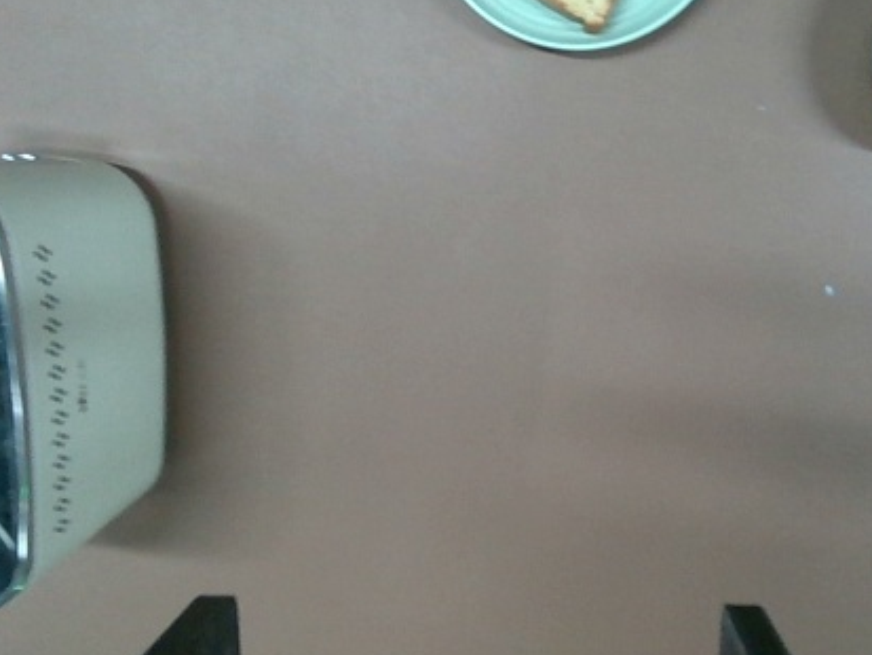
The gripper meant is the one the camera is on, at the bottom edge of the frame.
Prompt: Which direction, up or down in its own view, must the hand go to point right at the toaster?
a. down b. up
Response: b. up

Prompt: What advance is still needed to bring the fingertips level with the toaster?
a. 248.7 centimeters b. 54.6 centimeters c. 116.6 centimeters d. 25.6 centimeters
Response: d. 25.6 centimeters

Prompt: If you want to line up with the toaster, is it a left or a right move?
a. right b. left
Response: b. left

